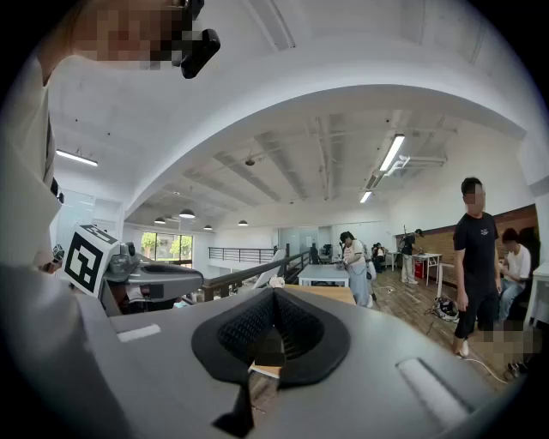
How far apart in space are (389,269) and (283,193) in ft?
18.207

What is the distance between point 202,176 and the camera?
379.4cm

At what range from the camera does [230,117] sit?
85.4 centimetres

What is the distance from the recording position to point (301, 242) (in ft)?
21.421

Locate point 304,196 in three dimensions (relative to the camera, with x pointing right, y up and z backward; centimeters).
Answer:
(140.5, 119.8, -597.9)

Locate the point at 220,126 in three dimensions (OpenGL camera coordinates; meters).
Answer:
(-0.451, 0.795, -0.884)

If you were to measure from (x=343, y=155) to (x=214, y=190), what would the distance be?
4.744 meters

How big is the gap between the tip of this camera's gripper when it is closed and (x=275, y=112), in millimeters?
1043

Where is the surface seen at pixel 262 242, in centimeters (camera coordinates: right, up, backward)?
(-58.7, -103.2, -652.8)

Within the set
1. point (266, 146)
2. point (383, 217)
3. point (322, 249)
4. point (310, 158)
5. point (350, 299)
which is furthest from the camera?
point (322, 249)

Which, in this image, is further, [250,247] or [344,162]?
[250,247]

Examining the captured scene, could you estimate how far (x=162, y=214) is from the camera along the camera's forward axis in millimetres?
5326

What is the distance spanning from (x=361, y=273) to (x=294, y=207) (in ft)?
15.911

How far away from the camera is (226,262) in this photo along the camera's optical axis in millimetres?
6737

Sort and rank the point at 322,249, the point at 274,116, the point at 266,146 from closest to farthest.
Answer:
the point at 274,116, the point at 266,146, the point at 322,249

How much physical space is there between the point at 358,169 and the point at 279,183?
2.819 m

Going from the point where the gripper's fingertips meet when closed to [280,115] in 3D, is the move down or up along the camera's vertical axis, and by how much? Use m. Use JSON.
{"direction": "up", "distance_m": 0.818}

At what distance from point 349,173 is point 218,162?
406.4 cm

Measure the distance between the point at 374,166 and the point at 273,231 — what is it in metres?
5.034

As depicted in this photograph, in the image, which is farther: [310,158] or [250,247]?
[250,247]

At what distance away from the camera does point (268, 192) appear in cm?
538.2

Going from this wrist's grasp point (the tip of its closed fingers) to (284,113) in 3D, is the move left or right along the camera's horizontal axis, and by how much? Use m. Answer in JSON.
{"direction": "right", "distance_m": 0.077}

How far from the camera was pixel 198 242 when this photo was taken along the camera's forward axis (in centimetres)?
677.4

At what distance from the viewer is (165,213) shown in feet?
17.769

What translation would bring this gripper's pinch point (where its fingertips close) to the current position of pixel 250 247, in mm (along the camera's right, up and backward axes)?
(-1215, -1266, -6486)

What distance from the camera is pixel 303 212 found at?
633.7 cm

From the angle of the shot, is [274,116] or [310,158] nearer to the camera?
[274,116]
